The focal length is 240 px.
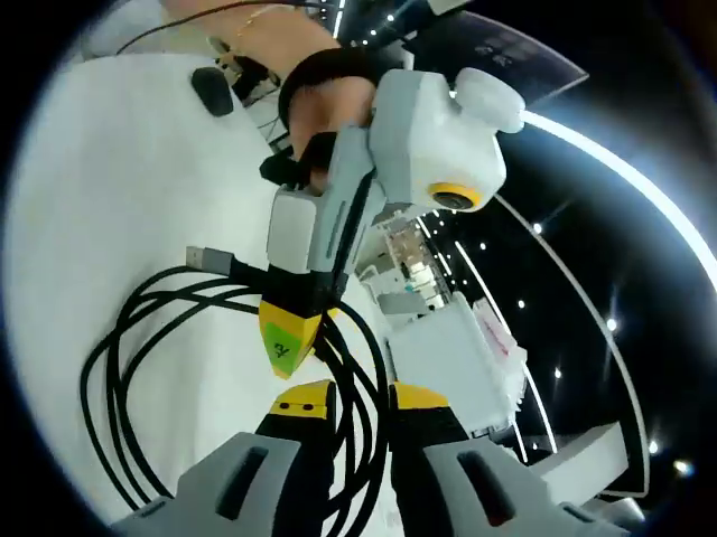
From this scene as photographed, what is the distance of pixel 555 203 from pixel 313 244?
3250mm

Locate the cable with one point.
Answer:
[113, 378]

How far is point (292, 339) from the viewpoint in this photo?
104mm

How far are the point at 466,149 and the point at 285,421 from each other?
129 mm

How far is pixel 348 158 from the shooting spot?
90 mm

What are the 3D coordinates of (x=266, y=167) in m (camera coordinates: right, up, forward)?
(-0.057, 0.057, 0.113)

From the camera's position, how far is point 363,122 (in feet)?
0.30

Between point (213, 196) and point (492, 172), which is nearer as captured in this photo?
point (492, 172)

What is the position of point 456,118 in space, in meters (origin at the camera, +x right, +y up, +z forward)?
(0.039, 0.068, 0.085)

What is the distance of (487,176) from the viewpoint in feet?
0.31

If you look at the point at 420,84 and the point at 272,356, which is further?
the point at 272,356

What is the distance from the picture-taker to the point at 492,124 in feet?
0.28

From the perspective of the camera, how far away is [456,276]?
521.7 cm

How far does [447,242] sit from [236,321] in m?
5.53

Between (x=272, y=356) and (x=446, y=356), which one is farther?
(x=446, y=356)

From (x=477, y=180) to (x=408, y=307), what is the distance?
188.9 centimetres

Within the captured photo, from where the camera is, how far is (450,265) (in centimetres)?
527.3

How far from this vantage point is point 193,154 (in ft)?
0.58
